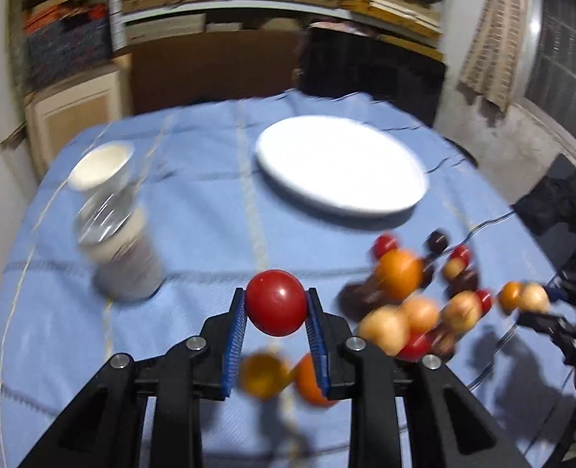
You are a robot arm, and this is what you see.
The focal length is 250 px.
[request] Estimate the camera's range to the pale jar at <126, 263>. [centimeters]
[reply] 16.3 centimeters
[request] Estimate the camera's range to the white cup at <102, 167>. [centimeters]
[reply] 20.1 centimeters
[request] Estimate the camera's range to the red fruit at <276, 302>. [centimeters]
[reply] 10.4 centimeters
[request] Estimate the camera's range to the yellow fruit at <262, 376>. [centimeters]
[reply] 15.1 centimeters
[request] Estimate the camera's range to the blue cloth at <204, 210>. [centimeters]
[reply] 28.6 centimeters
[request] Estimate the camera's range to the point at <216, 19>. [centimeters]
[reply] 87.0 centimeters
